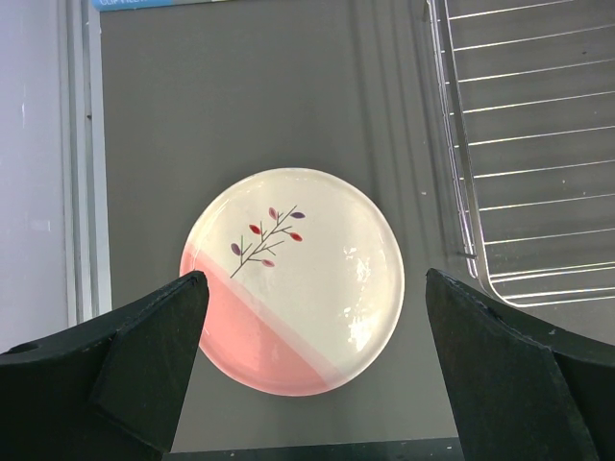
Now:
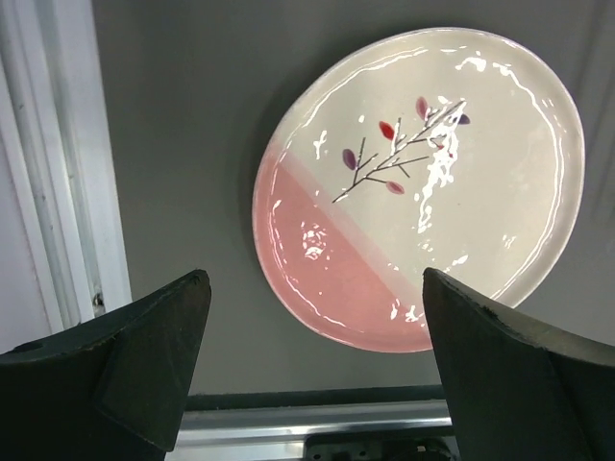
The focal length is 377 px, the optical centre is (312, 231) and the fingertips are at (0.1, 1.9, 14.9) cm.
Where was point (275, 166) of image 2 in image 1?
[192, 259]
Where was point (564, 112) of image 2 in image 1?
[362, 201]
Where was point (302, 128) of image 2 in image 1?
[204, 234]
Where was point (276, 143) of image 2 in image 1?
[190, 244]
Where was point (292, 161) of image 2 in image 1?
[202, 255]
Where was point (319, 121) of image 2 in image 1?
[214, 229]
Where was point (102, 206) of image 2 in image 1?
[103, 295]
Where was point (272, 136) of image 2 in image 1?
[187, 241]
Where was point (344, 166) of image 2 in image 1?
[233, 254]
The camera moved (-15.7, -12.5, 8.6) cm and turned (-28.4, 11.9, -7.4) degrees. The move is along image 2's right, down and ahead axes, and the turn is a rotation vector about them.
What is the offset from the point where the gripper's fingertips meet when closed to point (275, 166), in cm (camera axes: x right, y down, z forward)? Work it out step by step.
Match in image 1: (192, 259)
Lens distortion: small
Corrected for the turn = (192, 259) rotated by (28.4, -11.9, 7.4) degrees = (88, 28)
Disparity in x = 88 - 275 = -187 px
Pixels from centre = 88 - 312 = -224 px
Depth = (focal length · move right - pixels from centre · move ahead) / disparity = (377 · (-15.7) - (-224) · 8.6) / (-187) = (-5918.9 - (-1926.4)) / (-187) = -3992.5 / (-187) = 21.4 cm
Right of the camera = (x - centre x) · depth / focal length = (275 - 312) · 21.4 / 377 = -2.1 cm
Down from the camera = (y - centre y) · depth / focal length = (166 - 231) · 21.4 / 377 = -3.7 cm
From the fingertips = (right, down, depth) - fingertips = (-2.1, -3.7, 21.4) - (0.1, 1.9, 14.9) = (-2.2, -5.6, 6.5) cm
Would the fingertips close on that exact spot? no
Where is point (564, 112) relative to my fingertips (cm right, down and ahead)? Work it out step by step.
Match in image 1: (362, 201)
Lens distortion: small
Corrected for the turn = (362, 201) rotated by (28.4, -11.9, 7.4) degrees = (302, -9)
Disparity in x = 302 - 564 = -262 px
Pixels from centre = 302 - 312 = -10 px
Depth = (focal length · move right - pixels from centre · move ahead) / disparity = (377 · (-15.7) - (-10) · 8.6) / (-262) = (-5918.9 - (-86)) / (-262) = -5832.9 / (-262) = 22.3 cm
Right of the camera ≈ 15.1 cm
Down from the camera ≈ -7.1 cm
From the fingertips = (right, down, depth) - fingertips = (15.1, -7.1, 22.3) - (0.1, 1.9, 14.9) = (15.0, -9.0, 7.4) cm
Would the fingertips close on that exact spot? no
